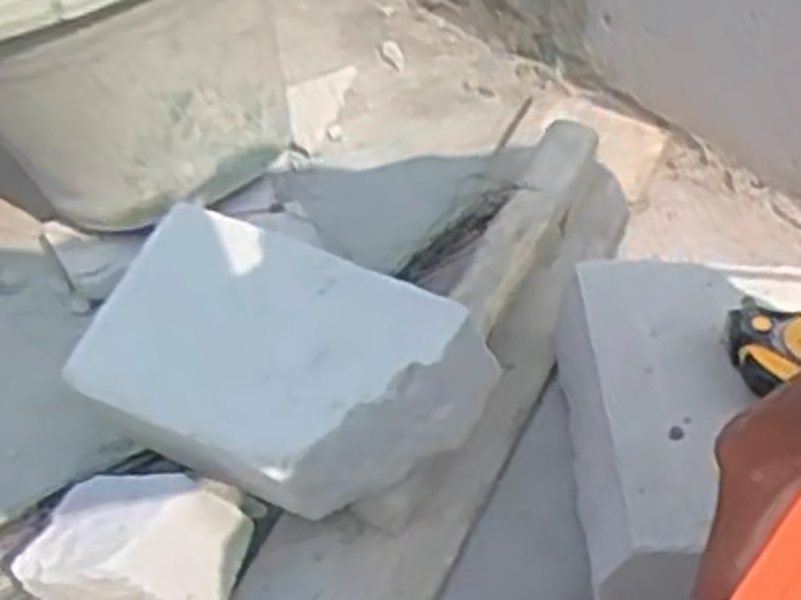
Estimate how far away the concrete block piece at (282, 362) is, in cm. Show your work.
Edge pixels: (113, 290), (461, 444)
Actual size ≈ 20.5 cm
Apparent size = √((461 − 113)² + (444 − 290)²) = 381 px
Focal length ≈ 1200 px
Distance = focal length × actual size ÷ apparent size = 1200 × 20.5 ÷ 381 = 64.6 cm
